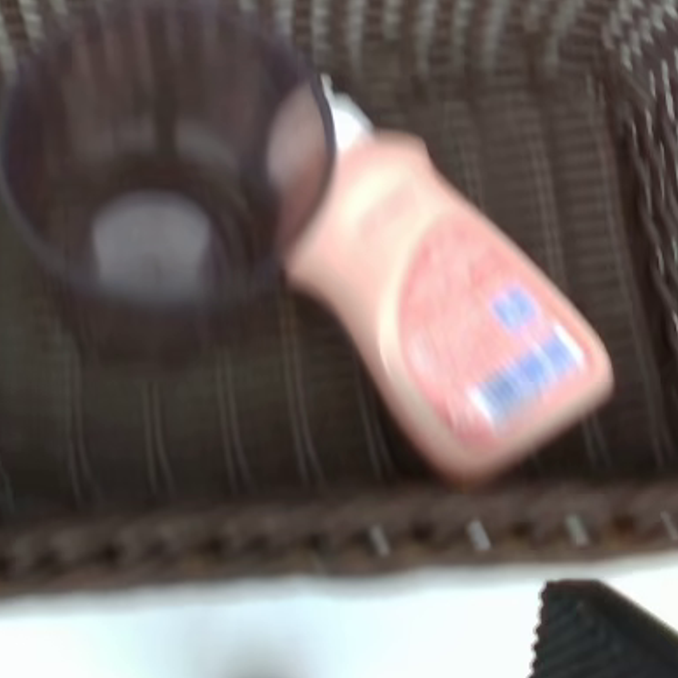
Prompt: If the translucent purple-brown cup @ (158, 163) were moved halfway toward the pink white-capped bottle @ (447, 309), would it then be left of the pink white-capped bottle @ (447, 309) in the camera's view?
Response: yes

Prompt: Would moving the translucent purple-brown cup @ (158, 163) a bit to the right, as the camera sees it, bring it sideways closer to the pink white-capped bottle @ (447, 309)?
Response: yes

